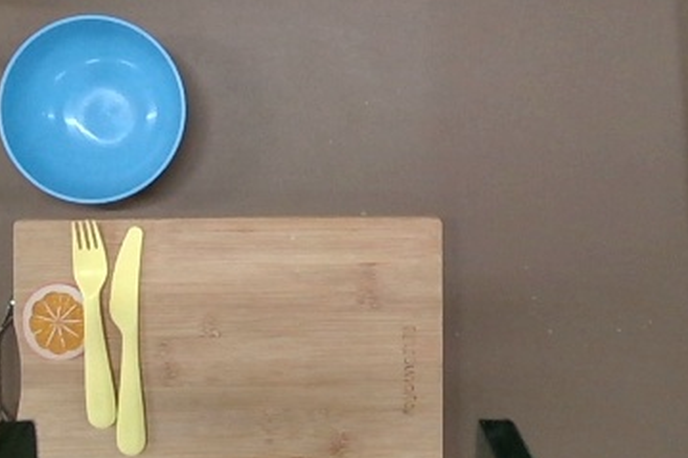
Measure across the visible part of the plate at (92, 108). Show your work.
Real size ≈ 13.5 cm
Opposite edges: (91, 16), (91, 202)
Size in pixels = 202 − 16 = 186 px
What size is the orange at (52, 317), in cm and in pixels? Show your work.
Real size ≈ 5.7 cm
Opposite edges: (52, 284), (52, 359)
Size in pixels = 359 − 284 = 75 px
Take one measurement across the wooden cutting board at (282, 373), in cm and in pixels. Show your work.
Real size ≈ 32.2 cm
Opposite edges: (22, 373), (441, 373)
Size in pixels = 441 − 22 = 419 px
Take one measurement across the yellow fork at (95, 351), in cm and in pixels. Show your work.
Real size ≈ 15.6 cm
Opposite edges: (87, 220), (100, 425)
Size in pixels = √((100 − 87)² + (425 − 220)²) = 205 px
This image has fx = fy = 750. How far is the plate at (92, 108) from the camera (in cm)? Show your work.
Distance = focal length × real size ÷ size in pixels = 750 × 13.5 ÷ 186 = 54.4 cm
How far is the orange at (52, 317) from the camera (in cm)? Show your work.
Distance = focal length × real size ÷ size in pixels = 750 × 5.7 ÷ 75 = 57.0 cm
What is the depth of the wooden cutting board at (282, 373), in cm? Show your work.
Distance = focal length × real size ÷ size in pixels = 750 × 32.2 ÷ 419 = 57.6 cm
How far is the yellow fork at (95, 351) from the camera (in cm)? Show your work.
Distance = focal length × real size ÷ size in pixels = 750 × 15.6 ÷ 205 = 57.1 cm
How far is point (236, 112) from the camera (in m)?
0.58
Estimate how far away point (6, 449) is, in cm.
13.6
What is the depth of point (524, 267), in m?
0.59
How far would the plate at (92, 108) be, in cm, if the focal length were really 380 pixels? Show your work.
Distance = focal length × real size ÷ size in pixels = 380 × 13.5 ÷ 186 = 27.6 cm
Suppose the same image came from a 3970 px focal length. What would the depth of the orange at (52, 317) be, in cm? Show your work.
Distance = focal length × real size ÷ size in pixels = 3970 × 5.7 ÷ 75 = 301.7 cm
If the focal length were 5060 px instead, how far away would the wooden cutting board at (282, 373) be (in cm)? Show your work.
Distance = focal length × real size ÷ size in pixels = 5060 × 32.2 ÷ 419 = 388.9 cm
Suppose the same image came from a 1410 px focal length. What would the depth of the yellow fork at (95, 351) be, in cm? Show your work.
Distance = focal length × real size ÷ size in pixels = 1410 × 15.6 ÷ 205 = 107.3 cm
